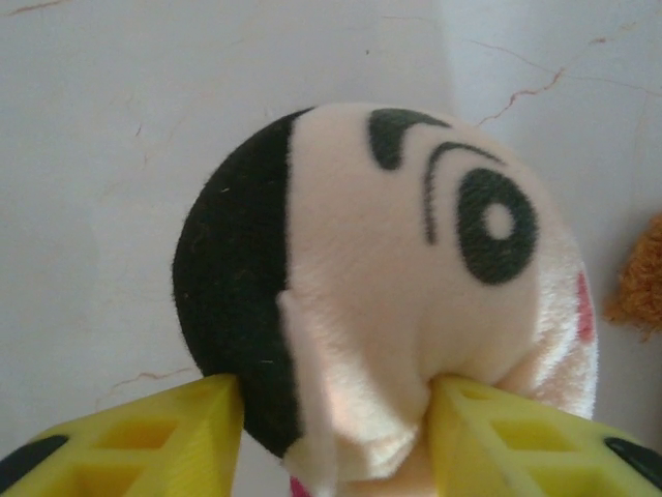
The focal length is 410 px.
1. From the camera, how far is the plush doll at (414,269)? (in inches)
3.2 in
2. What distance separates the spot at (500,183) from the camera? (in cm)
8.6 cm
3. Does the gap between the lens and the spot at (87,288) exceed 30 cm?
nope
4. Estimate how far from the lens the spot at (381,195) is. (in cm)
8.3 cm
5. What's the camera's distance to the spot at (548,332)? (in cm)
8.0 cm
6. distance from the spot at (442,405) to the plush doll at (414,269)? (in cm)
2.8 cm
